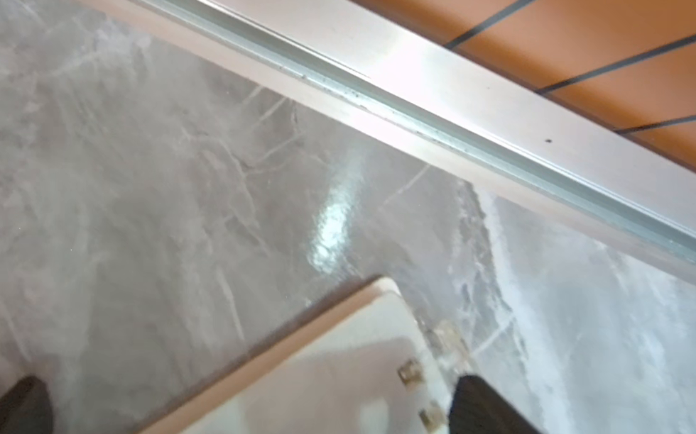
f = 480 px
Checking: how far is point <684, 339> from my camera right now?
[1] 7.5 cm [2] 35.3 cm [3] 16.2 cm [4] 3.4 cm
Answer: 3
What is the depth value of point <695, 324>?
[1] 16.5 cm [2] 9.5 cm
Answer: 1
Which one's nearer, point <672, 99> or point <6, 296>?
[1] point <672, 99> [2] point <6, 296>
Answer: 2
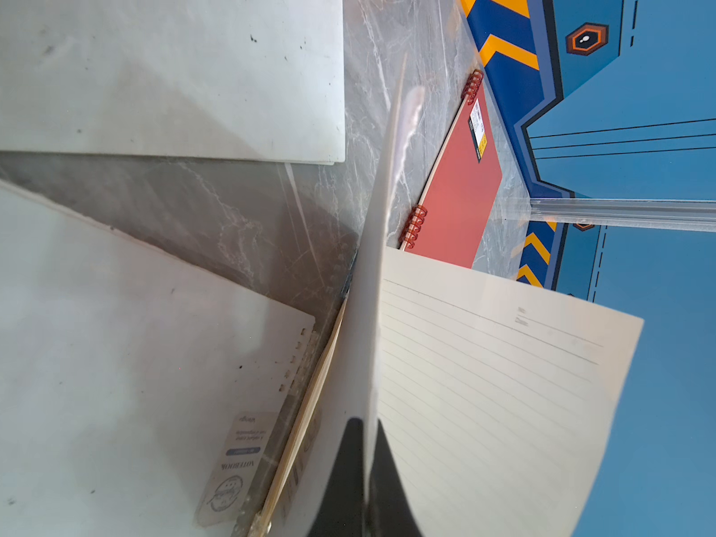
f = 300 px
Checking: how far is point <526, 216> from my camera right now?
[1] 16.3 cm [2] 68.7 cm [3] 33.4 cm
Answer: 2
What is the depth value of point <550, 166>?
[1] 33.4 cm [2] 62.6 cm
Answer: 2
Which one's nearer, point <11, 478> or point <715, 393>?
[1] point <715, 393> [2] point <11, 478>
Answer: 2
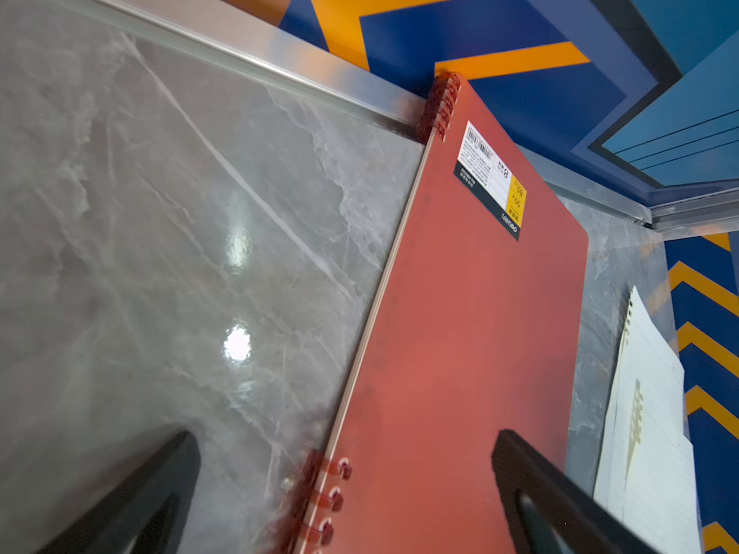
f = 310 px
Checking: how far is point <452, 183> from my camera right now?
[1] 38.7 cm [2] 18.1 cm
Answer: 2
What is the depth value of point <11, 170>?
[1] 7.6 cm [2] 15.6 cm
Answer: 1
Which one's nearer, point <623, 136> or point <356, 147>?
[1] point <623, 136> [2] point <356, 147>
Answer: 2
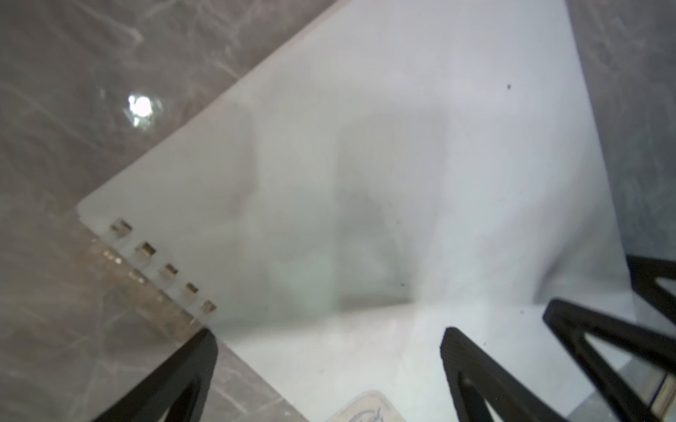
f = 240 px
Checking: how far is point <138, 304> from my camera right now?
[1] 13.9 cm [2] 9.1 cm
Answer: 2
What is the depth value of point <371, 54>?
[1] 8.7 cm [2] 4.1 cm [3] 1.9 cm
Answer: 1
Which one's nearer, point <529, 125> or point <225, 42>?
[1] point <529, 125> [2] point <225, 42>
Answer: 2
